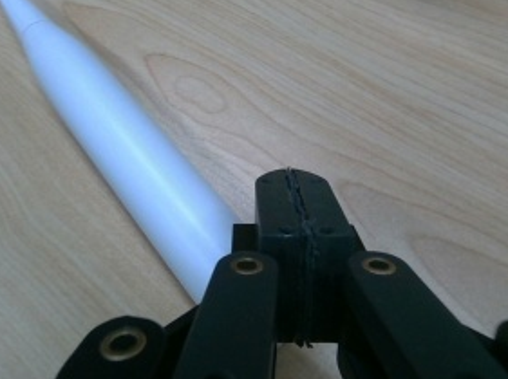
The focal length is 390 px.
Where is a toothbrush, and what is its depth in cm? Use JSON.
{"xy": [183, 217], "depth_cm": 10.0}
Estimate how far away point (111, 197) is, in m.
0.140
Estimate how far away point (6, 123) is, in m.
0.157
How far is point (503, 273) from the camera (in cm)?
12.1
